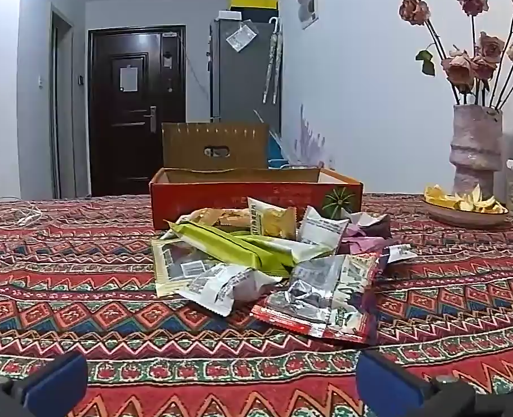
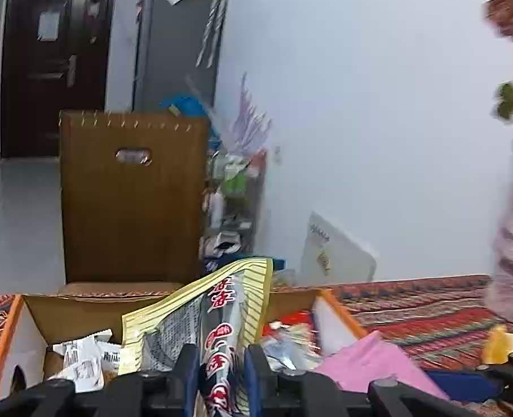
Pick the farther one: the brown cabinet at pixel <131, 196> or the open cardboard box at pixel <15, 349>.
The brown cabinet
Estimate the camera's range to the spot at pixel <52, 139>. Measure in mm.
About 4020 mm
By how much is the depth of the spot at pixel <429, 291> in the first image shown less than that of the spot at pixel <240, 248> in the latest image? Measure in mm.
1649 mm
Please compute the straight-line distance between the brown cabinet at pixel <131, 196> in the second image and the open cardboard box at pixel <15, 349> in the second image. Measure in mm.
About 752 mm
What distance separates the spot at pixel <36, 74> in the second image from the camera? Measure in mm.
About 3758 mm
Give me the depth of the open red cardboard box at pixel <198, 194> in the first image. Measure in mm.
About 602 mm
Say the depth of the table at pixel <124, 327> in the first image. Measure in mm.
About 306 mm
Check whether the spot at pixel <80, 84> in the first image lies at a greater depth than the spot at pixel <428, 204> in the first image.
Yes
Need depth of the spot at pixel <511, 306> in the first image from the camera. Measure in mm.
About 352 mm
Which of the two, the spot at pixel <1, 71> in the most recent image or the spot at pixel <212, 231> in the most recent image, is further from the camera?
The spot at pixel <1, 71> in the most recent image
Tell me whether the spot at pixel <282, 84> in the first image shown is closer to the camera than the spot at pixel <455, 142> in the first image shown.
No
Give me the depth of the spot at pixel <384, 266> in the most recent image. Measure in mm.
About 1133 mm
